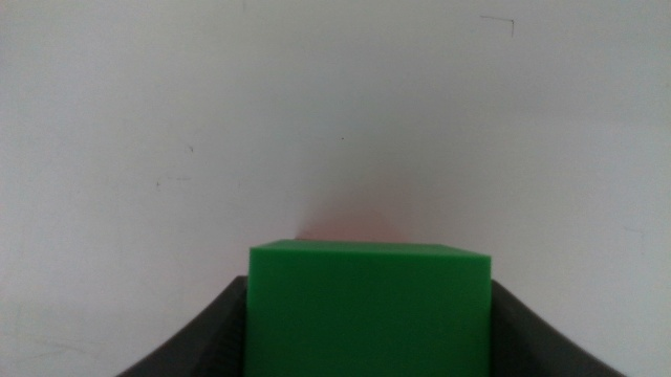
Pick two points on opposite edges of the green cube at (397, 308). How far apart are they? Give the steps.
True size ≈ 5.3 cm
Edges: (247, 308), (489, 308)
Size in pixels = 489 − 247 = 242 px
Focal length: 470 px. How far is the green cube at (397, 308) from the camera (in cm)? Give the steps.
Depth = focal length × true size / size in pixels = 470 × 5.3 / 242 = 10.3 cm
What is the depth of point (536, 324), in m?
0.094
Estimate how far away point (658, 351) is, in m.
0.205
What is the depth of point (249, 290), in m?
0.106
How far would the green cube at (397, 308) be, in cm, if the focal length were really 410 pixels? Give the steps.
Depth = focal length × true size / size in pixels = 410 × 5.3 / 242 = 9.0 cm
